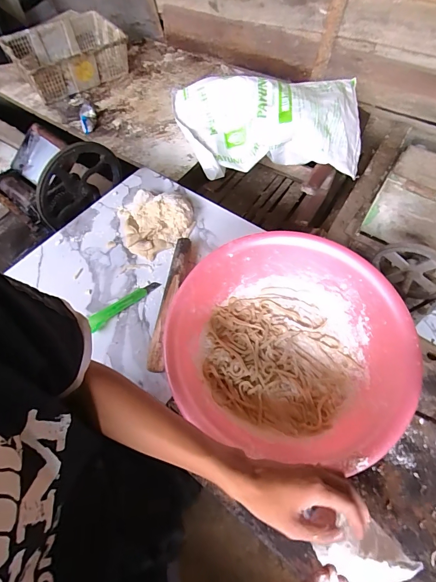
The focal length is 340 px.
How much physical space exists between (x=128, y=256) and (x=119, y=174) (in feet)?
1.018

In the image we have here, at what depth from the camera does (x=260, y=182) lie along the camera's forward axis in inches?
55.52

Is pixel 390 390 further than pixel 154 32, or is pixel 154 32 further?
pixel 154 32

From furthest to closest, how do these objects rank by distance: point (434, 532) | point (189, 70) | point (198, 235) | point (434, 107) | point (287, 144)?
point (189, 70), point (434, 107), point (287, 144), point (198, 235), point (434, 532)

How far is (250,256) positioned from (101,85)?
1.264m

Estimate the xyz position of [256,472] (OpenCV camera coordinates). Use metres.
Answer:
(0.046, 0.214, 0.427)

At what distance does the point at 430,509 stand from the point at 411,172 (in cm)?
71.1

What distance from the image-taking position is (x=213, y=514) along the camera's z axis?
4.274 ft

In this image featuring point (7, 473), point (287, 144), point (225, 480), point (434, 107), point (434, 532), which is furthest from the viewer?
point (434, 107)

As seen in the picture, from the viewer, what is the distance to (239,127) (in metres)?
1.168

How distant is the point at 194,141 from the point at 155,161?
0.164 metres

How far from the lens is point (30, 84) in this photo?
138.6 centimetres

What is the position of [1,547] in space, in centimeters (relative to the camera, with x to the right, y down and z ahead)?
(-14.3, 16.7, 23.9)

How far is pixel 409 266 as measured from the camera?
35.85 inches

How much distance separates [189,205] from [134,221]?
13.9 centimetres

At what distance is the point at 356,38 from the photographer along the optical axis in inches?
51.10

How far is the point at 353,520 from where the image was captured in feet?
1.327

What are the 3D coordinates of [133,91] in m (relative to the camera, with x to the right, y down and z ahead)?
(-0.372, -0.875, 1.453)

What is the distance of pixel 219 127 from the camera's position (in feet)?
3.948

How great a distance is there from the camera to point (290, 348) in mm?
668

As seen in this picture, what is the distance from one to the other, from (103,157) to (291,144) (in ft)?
2.066

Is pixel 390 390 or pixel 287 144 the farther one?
pixel 287 144

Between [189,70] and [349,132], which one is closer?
[349,132]
